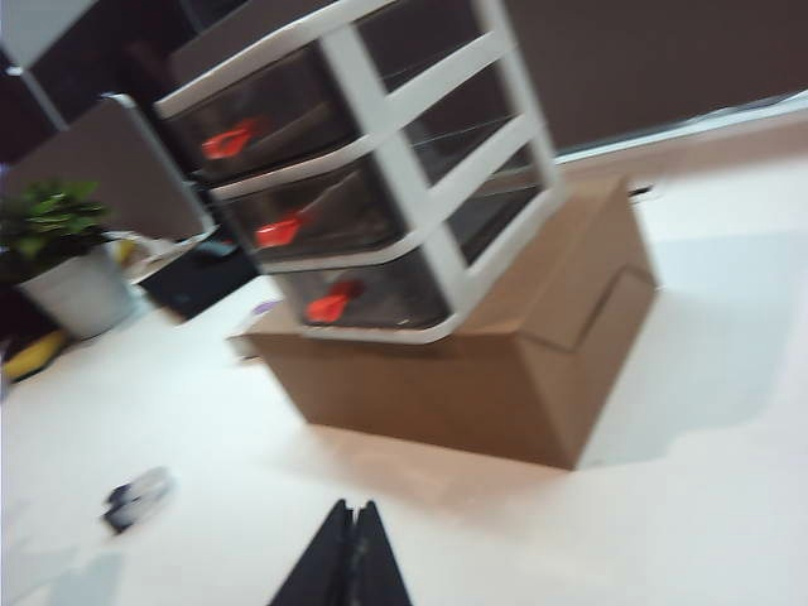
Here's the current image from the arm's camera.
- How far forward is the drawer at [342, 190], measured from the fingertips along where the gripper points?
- 7 in from the fingertips.
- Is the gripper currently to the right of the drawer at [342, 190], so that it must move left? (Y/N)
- Y
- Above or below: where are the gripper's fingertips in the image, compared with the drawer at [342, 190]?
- The gripper's fingertips appear below the drawer at [342, 190] in the image.
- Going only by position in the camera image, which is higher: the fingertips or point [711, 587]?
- The fingertips are higher in the camera image.
